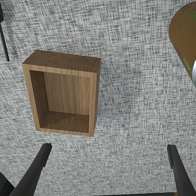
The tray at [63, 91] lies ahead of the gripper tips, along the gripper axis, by 0.170 m.
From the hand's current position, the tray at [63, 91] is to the left.
